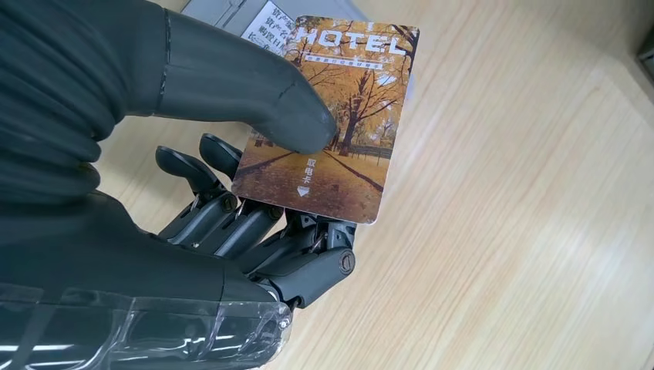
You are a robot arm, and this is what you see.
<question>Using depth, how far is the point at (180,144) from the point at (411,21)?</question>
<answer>Approximately 18.0 cm.</answer>
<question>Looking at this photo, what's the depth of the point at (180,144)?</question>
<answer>Approximately 21.6 cm.</answer>
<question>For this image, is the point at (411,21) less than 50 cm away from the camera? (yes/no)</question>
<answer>Yes.</answer>
